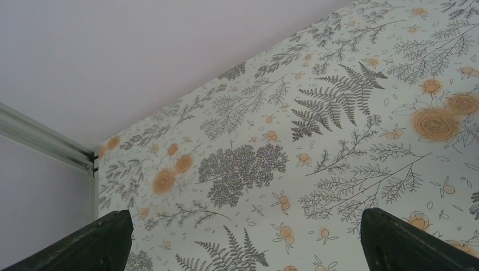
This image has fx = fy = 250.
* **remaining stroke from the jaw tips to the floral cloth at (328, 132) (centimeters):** 22
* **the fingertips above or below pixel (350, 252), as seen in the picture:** above
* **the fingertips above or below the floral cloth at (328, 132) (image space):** below
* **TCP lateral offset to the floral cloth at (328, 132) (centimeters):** right: 11
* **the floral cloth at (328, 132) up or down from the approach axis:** down
